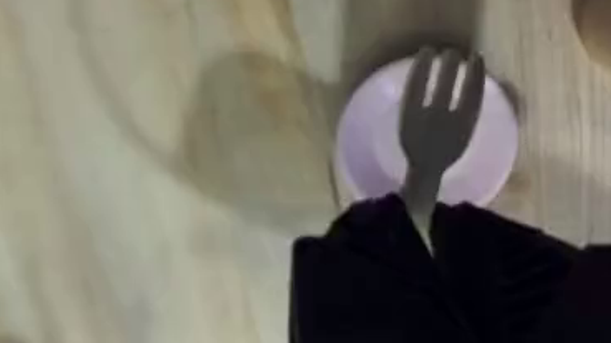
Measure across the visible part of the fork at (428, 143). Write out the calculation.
True size ≈ 2.1 cm
Opposite edges: (400, 136), (462, 152)
Size in the image = sqrt((462 - 400)^2 + (152 - 136)^2) = 64 px
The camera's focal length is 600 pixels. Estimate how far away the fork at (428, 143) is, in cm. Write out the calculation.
Depth = focal length * true size / size in the image = 600 * 2.1 / 64 = 19.7 cm
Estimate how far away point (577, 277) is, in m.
0.156
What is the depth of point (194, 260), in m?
0.319
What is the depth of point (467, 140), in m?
0.194
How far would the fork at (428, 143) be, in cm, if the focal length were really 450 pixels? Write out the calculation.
Depth = focal length * true size / size in the image = 450 * 2.1 / 64 = 14.8 cm
